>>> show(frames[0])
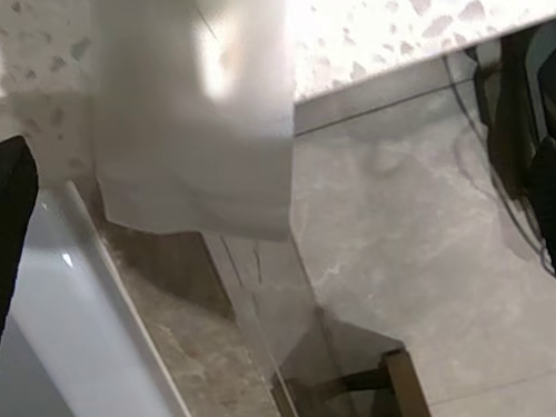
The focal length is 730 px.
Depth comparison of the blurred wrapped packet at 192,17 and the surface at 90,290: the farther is the surface at 90,290.
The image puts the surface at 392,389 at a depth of 120 centimetres.
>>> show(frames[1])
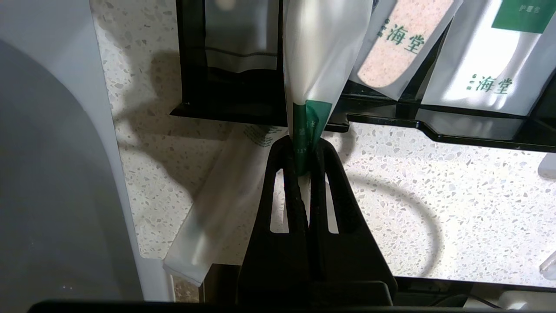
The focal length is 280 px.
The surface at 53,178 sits 95 centimetres from the camera.
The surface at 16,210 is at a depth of 102 centimetres.
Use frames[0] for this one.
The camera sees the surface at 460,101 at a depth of 109 centimetres.
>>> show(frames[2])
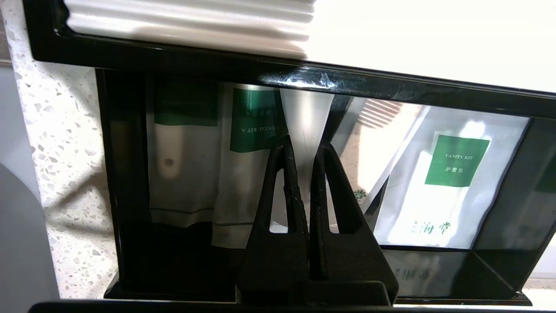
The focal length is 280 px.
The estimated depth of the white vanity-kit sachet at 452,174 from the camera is 15 centimetres.
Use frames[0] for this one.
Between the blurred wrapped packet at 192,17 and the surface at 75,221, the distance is 31 centimetres.
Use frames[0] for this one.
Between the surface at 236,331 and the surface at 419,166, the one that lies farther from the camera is the surface at 419,166.
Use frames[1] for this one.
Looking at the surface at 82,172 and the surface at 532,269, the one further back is the surface at 82,172.
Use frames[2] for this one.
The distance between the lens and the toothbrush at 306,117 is 11 centimetres.
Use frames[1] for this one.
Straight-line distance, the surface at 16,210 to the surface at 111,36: 124 centimetres.
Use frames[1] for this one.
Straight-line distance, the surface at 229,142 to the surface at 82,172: 97 centimetres.
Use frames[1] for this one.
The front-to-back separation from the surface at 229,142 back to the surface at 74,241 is 91 centimetres.
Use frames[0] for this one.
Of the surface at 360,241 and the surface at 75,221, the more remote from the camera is the surface at 360,241.
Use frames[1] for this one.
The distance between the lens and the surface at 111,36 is 17 centimetres.
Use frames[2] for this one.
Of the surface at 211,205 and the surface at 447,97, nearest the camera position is the surface at 447,97.
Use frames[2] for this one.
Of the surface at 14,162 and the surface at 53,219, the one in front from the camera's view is the surface at 53,219.
